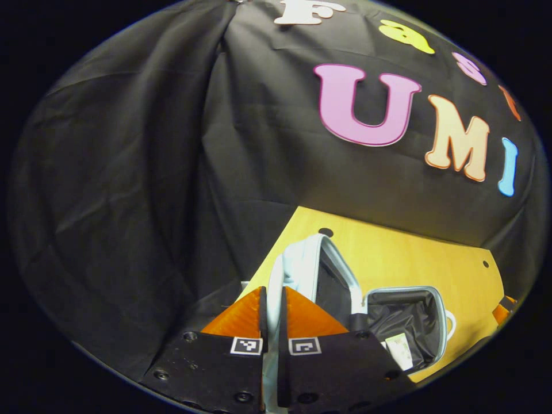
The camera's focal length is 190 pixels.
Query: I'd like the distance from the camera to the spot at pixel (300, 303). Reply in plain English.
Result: From the lens, the spot at pixel (300, 303) is about 107 millimeters away.
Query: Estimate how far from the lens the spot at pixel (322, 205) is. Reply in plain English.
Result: The picture puts the spot at pixel (322, 205) at a depth of 729 millimeters.
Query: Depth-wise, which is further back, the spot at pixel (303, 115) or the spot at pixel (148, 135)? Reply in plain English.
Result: Between the spot at pixel (148, 135) and the spot at pixel (303, 115), the one that lies farther from the camera is the spot at pixel (303, 115).
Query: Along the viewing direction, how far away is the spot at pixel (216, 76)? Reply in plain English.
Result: The z-distance from the camera to the spot at pixel (216, 76) is 507 millimeters.
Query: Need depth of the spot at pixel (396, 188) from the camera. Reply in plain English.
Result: The spot at pixel (396, 188) appears at a camera distance of 552 millimeters.
